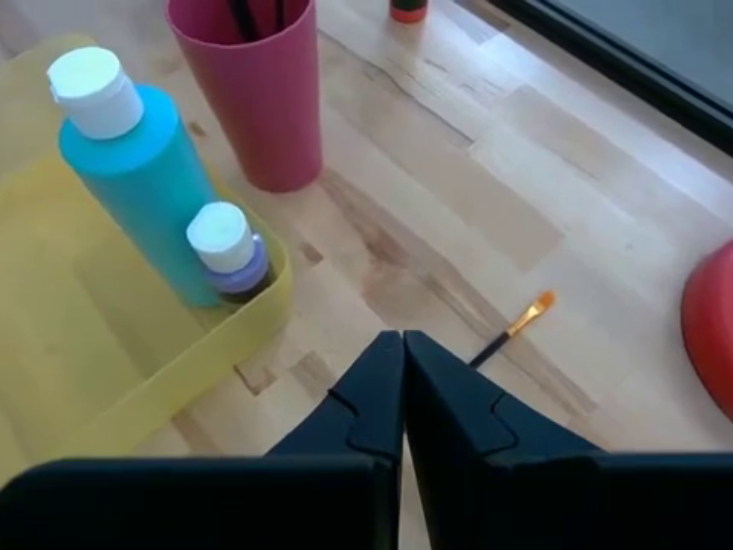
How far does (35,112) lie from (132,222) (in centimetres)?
20.6

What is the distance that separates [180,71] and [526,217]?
0.301 m

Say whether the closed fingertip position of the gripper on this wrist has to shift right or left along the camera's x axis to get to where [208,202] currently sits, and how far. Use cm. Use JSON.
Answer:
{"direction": "left", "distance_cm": 8.4}

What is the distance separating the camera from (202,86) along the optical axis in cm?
27.0

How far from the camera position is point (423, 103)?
384mm

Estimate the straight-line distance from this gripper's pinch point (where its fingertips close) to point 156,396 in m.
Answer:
0.178

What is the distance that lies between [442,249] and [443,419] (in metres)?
0.256

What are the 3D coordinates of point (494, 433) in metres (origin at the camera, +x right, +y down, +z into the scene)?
(0.017, 0.021, 0.065)

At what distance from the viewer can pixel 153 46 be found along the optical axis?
422 mm

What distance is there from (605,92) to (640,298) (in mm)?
175

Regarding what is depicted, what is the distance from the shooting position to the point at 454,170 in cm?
35.5

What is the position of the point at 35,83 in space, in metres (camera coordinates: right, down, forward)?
(-0.227, -0.132, 0.336)

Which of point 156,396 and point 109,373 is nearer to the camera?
point 156,396

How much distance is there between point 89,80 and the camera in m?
0.174

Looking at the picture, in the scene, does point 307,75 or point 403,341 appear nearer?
point 403,341

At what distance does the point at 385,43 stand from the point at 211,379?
0.306 meters

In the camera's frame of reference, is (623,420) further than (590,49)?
No

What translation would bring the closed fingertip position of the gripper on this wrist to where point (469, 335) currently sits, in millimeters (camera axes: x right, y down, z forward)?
(52, 19, 190)

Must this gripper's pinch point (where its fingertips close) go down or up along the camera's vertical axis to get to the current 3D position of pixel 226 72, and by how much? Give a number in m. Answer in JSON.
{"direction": "up", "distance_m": 0.119}

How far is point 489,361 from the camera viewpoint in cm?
29.2

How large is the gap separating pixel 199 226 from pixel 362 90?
0.738 ft

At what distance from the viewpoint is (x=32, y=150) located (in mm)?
365

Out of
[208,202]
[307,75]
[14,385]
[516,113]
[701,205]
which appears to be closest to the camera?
[208,202]

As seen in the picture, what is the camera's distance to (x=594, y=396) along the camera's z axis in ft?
0.923

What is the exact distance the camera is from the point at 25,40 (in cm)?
43.0

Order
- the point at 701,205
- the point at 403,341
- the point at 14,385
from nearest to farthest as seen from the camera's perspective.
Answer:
the point at 403,341, the point at 14,385, the point at 701,205

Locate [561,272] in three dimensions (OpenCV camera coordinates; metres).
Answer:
(0.124, -0.002, 0.316)
